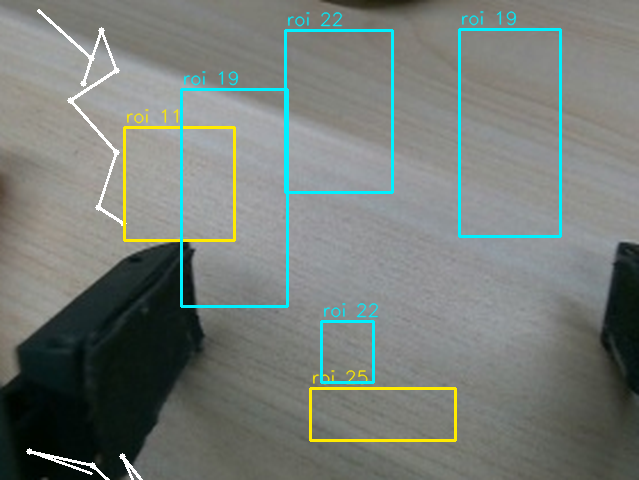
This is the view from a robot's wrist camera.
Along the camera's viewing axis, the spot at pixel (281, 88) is 135 mm out.
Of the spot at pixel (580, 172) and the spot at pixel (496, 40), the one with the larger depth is the spot at pixel (496, 40).
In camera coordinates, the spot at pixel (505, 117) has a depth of 126 mm.
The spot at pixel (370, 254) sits 111 mm from the camera.
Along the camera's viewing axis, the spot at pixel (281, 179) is 122 mm out.
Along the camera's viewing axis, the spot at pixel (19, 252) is 118 mm out.
